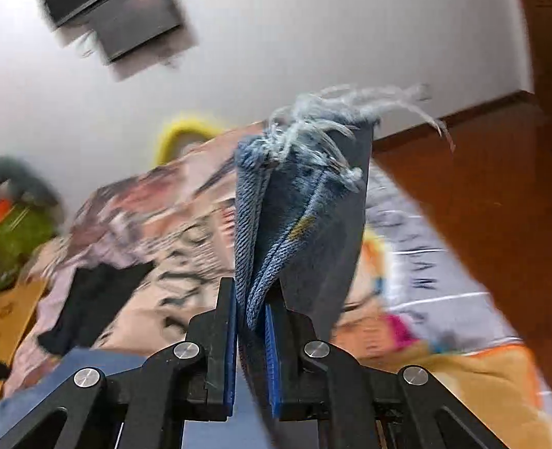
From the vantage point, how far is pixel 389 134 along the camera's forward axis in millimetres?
1636

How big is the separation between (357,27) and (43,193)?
74.22 inches

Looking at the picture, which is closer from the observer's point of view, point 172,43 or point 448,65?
point 172,43

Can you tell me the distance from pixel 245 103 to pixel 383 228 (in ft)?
3.893

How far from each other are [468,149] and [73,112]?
2034 mm

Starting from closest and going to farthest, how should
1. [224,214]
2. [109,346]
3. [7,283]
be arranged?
1. [109,346]
2. [224,214]
3. [7,283]

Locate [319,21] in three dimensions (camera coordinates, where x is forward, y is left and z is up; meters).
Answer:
(1.264, -0.225, 0.935)

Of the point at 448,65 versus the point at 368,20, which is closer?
the point at 368,20

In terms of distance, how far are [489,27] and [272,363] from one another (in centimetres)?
213.5

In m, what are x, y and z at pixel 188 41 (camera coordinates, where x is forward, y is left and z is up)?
(1.243, 0.381, 0.833)

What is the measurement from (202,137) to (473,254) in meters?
1.293

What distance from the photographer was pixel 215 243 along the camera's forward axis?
0.493 m

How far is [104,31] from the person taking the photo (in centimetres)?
107.7

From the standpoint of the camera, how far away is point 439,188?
127.6 cm

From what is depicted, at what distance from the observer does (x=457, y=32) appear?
132.7 centimetres

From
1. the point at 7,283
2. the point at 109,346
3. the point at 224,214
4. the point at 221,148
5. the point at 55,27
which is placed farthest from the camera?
the point at 7,283

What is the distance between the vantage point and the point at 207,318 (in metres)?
0.095

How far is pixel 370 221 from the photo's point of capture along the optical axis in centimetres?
48.2

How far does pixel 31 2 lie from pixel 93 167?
1.009m

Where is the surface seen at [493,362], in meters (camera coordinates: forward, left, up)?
(0.272, -0.247, -0.155)

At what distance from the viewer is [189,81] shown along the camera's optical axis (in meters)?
1.352

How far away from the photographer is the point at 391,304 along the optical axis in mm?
385
